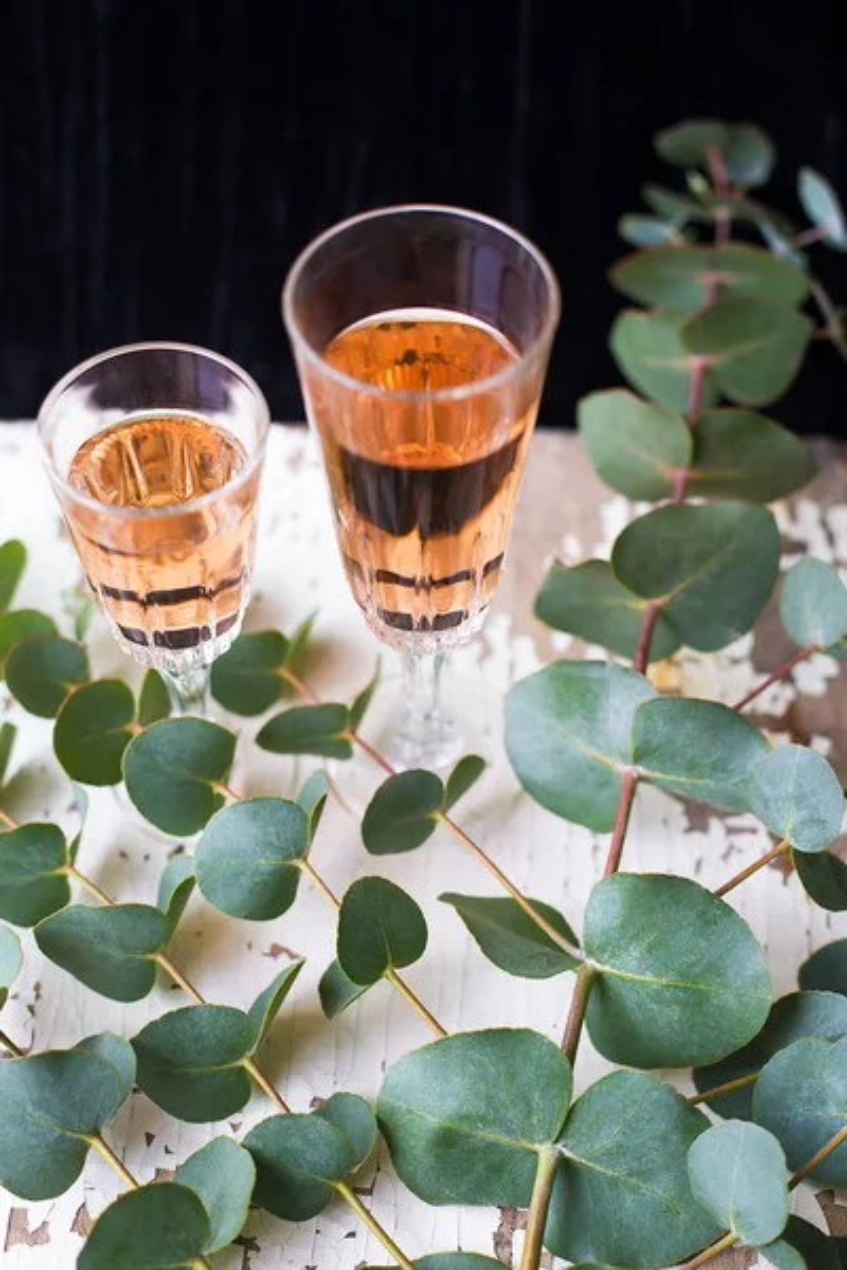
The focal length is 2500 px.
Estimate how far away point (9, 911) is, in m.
0.627
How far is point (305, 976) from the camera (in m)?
0.642
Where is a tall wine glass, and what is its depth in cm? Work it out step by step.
Position in the image: (422, 422)
Opposite edges: (418, 206), (426, 765)
Apparent span = √((426 - 418)² + (765 - 206)²) = 559 px
Physical span ≈ 13.8 cm
Distance = focal length · physical span / apparent span = 2500 · 13.8 / 559 = 61.7 cm
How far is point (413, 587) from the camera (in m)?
0.624
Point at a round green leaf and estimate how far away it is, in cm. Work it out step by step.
Position in the image: (670, 972)
Opposite edges: (613, 877), (721, 1057)
Apparent span = √((721 - 613)² + (1057 - 877)²) = 210 px
Physical span ≈ 4.9 cm
Distance = focal length · physical span / apparent span = 2500 · 4.9 / 210 = 58.3 cm
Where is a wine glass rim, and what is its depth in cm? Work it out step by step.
Position in the image: (435, 392)
Opposite edges: (282, 305), (560, 312)
Apparent span = √((560 - 282)² + (312 - 305)²) = 278 px
Physical span ≈ 6.4 cm
Distance = focal length · physical span / apparent span = 2500 · 6.4 / 278 = 57.6 cm
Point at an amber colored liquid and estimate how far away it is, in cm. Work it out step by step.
Position in the image: (424, 466)
Opposite edges: (420, 314), (428, 631)
Apparent span = √((428 - 420)² + (631 - 314)²) = 317 px
Physical span ≈ 7.7 cm
Distance = focal length · physical span / apparent span = 2500 · 7.7 / 317 = 60.7 cm
